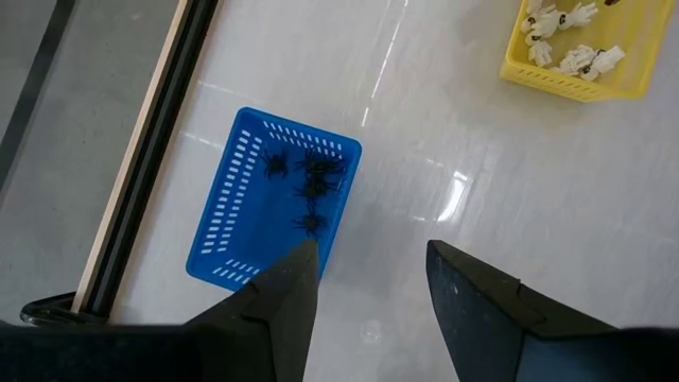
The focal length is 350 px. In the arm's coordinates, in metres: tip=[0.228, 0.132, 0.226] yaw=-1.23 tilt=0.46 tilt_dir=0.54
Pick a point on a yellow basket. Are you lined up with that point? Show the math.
Yellow basket: at (628, 25)
Where the gripper would land: (377, 237)
Gap right in the image ≈ 0.232 m
Gap up in the image ≈ 0.191 m
Image right, in the arm's axes = (cos(yaw), sin(yaw)) = (cos(-1.23), sin(-1.23)) = (0.334, -0.942)
Image up, in the arm's axes = (-sin(yaw), cos(yaw)) = (0.942, 0.334)
Move = gap right * image right + gap up * image up = 0.232 * (0.334, -0.942) + 0.191 * (0.942, 0.334) = (0.257, -0.155) m
Goal = tip + move = (0.228, 0.132) + (0.257, -0.155) = (0.485, -0.023) m
Distance to move = sqrt(0.257^2 + (-0.155)^2) = 0.300 m
Lined up (within 0.02 m)? 0.300 >= 0.02, so no
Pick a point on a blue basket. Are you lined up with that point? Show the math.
Blue basket: at (248, 233)
Where the gripper would land: (377, 237)
Gap right in the image ≈ -0.128 m
Gap up in the image ≈ 0.004 m
Image right, in the arm's axes = (cos(yaw), sin(yaw)) = (cos(-1.23), sin(-1.23)) = (0.334, -0.942)
Image up, in the arm's axes = (-sin(yaw), cos(yaw)) = (0.942, 0.334)
Move = gap right * image right + gap up * image up = -0.128 * (0.334, -0.942) + 0.004 * (0.942, 0.334) = (-0.039, 0.122) m
Goal = tip + move = (0.228, 0.132) + (-0.039, 0.122) = (0.189, 0.254) m
Distance to move = sqrt((-0.039)^2 + 0.122^2) = 0.128 m
Lined up (within 0.02 m)? 0.128 >= 0.02, so no
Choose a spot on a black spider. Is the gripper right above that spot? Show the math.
Black spider: at (316, 163)
Where the gripper would land: (377, 237)
Gap right in the image ≈ -0.058 m
Gap up in the image ≈ 0.073 m
Image right, in the arm's axes = (cos(yaw), sin(yaw)) = (cos(-1.23), sin(-1.23)) = (0.334, -0.942)
Image up, in the arm's axes = (-sin(yaw), cos(yaw)) = (0.942, 0.334)
Move = gap right * image right + gap up * image up = -0.058 * (0.334, -0.942) + 0.073 * (0.942, 0.334) = (0.049, 0.079) m
Goal = tip + move = (0.228, 0.132) + (0.049, 0.079) = (0.277, 0.211) m
Distance to move = sqrt(0.049^2 + 0.079^2) = 0.093 m
Lined up (within 0.02 m)? 0.093 >= 0.02, so no
